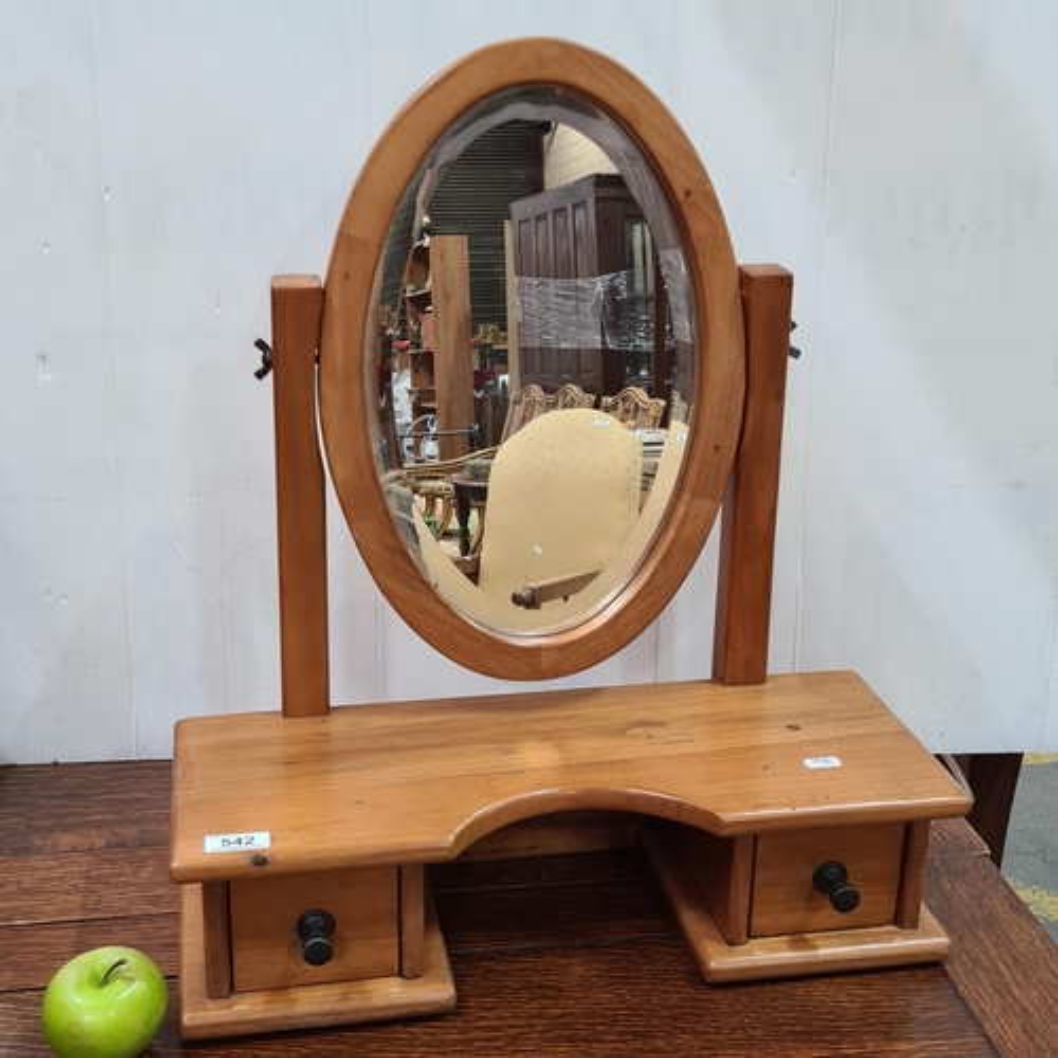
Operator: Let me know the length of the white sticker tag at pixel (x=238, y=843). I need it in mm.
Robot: 39
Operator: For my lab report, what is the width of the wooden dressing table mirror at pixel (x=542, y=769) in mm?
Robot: 476
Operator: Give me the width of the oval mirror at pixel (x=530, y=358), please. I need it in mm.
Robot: 287
